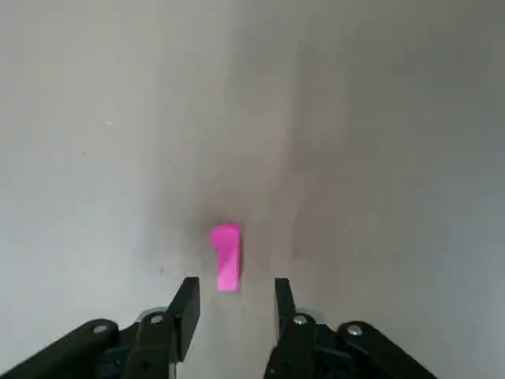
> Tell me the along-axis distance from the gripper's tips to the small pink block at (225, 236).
approx. 22 mm
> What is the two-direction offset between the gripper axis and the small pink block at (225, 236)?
left: 8 mm / up: 24 mm
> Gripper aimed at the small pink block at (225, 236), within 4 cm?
yes
